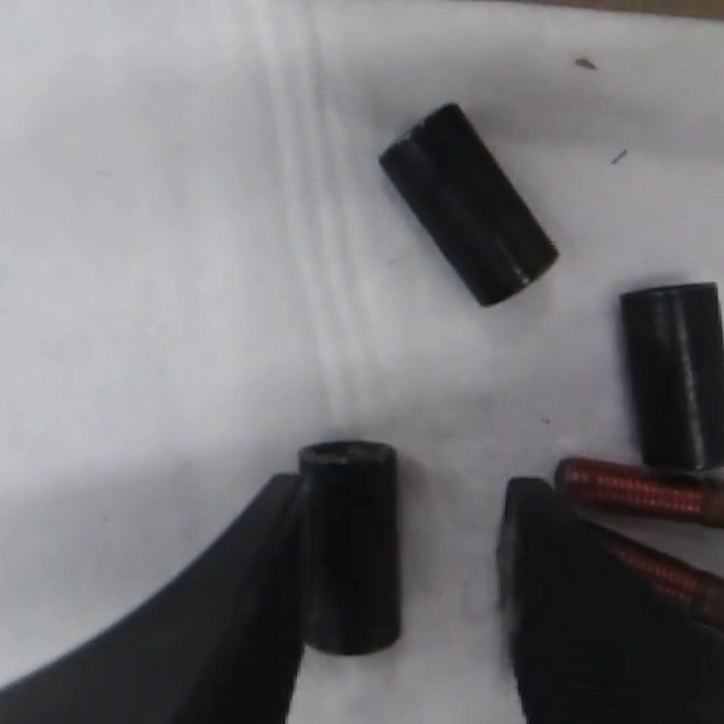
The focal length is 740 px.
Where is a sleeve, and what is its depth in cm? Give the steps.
Location: (350, 548)
Edge pixels: (347, 440), (353, 654)
Apparent size = √((353 − 347)² + (654 − 440)²) = 214 px
Real size ≈ 3.7 cm
Depth = focal length × real size / apparent size = 740 × 3.7 / 214 = 12.8 cm
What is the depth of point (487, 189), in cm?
13.2
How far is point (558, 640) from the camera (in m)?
0.090
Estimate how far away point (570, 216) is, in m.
0.150
